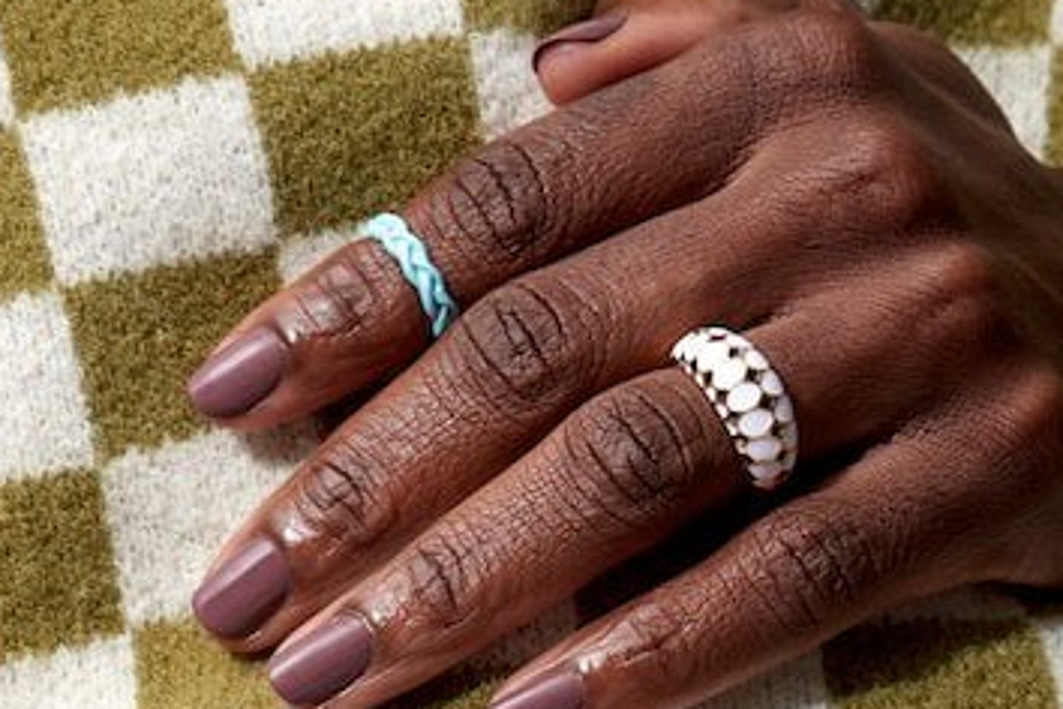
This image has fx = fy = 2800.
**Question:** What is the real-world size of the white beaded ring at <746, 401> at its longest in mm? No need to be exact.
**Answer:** That's around 19 mm.

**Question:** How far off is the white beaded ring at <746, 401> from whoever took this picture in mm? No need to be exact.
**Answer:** Somewhere near 315 mm.

